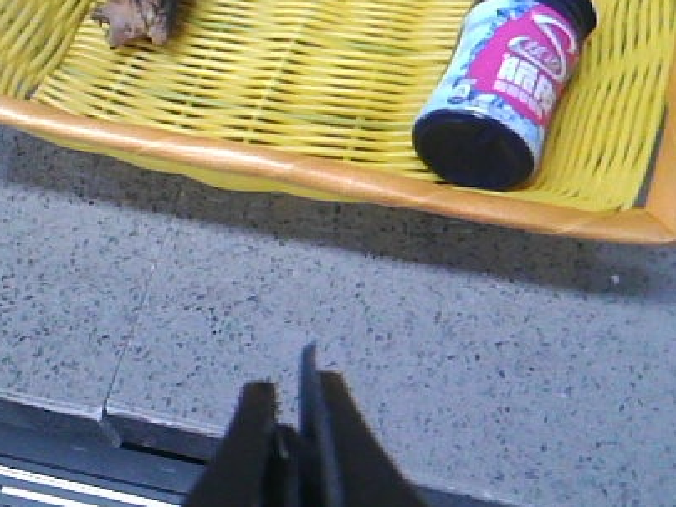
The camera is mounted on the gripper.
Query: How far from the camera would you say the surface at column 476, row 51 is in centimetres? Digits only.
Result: 31.4
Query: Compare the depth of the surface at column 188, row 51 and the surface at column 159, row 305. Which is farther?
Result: surface at column 188, row 51
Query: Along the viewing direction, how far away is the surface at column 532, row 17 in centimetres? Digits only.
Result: 31.6
